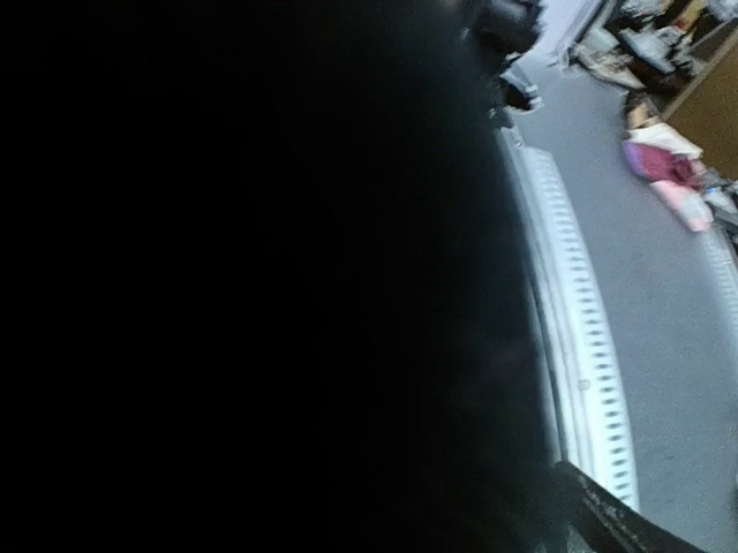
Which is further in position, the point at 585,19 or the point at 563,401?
the point at 585,19

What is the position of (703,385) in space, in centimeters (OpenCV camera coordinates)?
(38.3, 11.5, 33.8)

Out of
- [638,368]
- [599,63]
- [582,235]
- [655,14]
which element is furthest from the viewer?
[655,14]

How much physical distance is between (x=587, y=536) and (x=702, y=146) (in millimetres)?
2987

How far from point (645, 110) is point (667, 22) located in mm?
674

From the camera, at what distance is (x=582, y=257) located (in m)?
0.361

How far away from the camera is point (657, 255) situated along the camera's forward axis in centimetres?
40.9

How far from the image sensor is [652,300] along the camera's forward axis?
368 mm

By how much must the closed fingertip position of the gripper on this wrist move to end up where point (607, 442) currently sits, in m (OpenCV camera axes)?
(0.194, 0.080, 0.183)

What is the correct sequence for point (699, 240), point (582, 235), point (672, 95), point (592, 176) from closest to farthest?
point (582, 235), point (592, 176), point (699, 240), point (672, 95)

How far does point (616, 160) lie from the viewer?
480 mm

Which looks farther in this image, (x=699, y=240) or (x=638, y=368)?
(x=699, y=240)

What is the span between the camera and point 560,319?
31.9 cm

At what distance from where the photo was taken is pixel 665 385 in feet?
1.051

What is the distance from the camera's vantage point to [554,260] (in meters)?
0.348

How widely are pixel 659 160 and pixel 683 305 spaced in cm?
25.6

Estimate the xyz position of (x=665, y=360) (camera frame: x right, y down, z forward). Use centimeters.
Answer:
(30.8, 7.7, 33.5)

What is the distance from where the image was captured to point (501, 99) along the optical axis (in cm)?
44.8

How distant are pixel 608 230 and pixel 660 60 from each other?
1.013 metres

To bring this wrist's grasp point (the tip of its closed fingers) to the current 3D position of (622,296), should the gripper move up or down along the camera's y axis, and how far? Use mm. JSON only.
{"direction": "up", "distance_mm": 44}

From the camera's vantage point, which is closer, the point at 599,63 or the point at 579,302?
the point at 579,302

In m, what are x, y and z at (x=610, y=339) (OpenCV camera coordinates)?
(0.221, 0.049, 0.325)

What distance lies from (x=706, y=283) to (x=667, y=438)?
0.905ft

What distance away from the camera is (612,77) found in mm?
636

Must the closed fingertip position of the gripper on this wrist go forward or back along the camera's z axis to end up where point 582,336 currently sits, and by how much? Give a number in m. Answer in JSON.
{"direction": "forward", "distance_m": 0.224}

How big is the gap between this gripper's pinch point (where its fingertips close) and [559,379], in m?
0.250

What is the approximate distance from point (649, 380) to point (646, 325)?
0.207 ft
